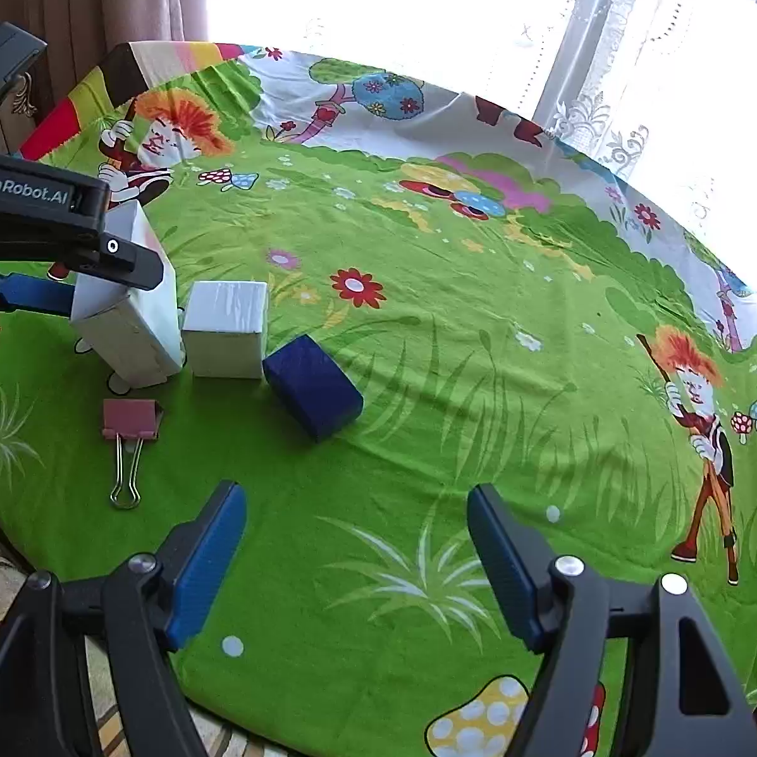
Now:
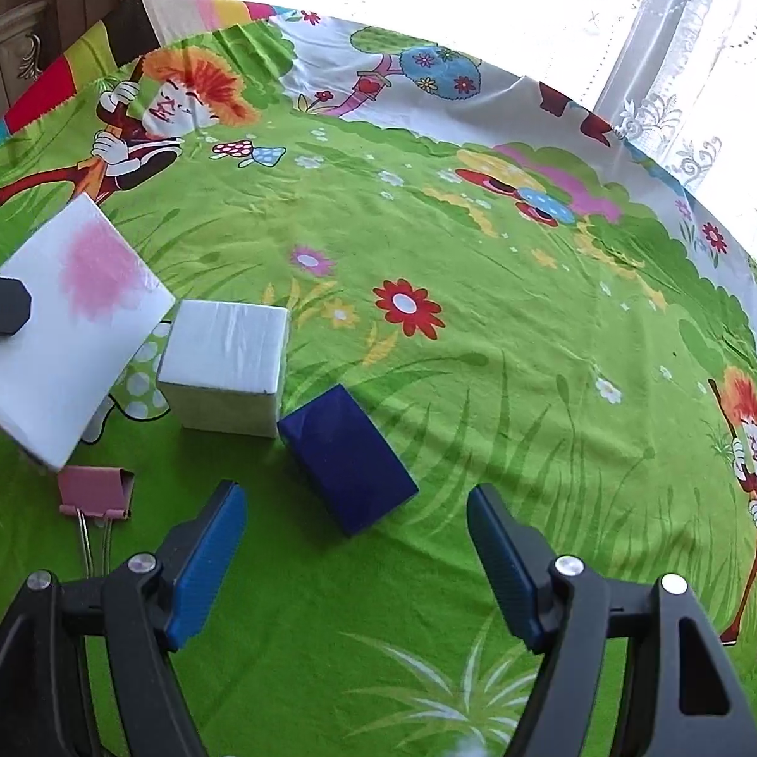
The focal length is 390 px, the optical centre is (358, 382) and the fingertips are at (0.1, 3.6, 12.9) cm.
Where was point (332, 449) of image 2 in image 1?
[303, 381]
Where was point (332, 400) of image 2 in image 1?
[302, 345]
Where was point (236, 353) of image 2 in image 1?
[234, 312]
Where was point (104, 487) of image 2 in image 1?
[139, 414]
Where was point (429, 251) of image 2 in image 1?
[374, 246]
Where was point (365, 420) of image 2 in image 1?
[329, 361]
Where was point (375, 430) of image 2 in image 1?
[336, 367]
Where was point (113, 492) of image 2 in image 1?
[146, 418]
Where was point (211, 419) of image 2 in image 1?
[216, 364]
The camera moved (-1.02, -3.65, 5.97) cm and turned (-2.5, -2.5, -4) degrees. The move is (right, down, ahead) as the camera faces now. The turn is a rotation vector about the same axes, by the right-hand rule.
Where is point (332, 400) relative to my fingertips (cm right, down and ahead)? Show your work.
In image 1: (302, 345)
Lens distortion: small
Corrected for the turn = (302, 345) rotated by (2.5, 2.5, 4) degrees = (322, 325)
Parallax in y = 325 − 400 = -75 px
Pixels from centre = 325 − 382 = -57 px
Depth = (focal length × move down − pixels from centre × move ahead) / parallax = (390 × (-3.65) − (-57) × 5.97) / (-75) = (-1423.5 − (-340.29)) / (-75) = -1083.21 / (-75) = 14.4 cm
Right of the camera = (x − centre x) × depth / focal length = (332 − 358) × 14.4 / 390 = -1.0 cm
Down from the camera = (y − centre y) × depth / focal length = (400 − 382) × 14.4 / 390 = 0.7 cm
From the fingertips = (right, down, depth) − fingertips = (-1.0, 0.7, 14.4) − (0.1, 3.6, 12.9) = (-1.1, -2.9, 1.5) cm
If I closed now, would that point be between the fingertips? no
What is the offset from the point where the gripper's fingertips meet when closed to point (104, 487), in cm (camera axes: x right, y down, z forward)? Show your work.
In image 1: (139, 414)
Lens distortion: too large to triangulate
Depth ≈ 12.1 cm
Right of the camera ≈ -9.6 cm
Down from the camera ≈ 4.0 cm
From the fingertips = (right, down, depth) − fingertips = (-9.6, 4.0, 12.1) − (0.1, 3.6, 12.9) = (-9.7, 0.4, -0.8) cm
If I closed now, would that point be between the fingertips? no
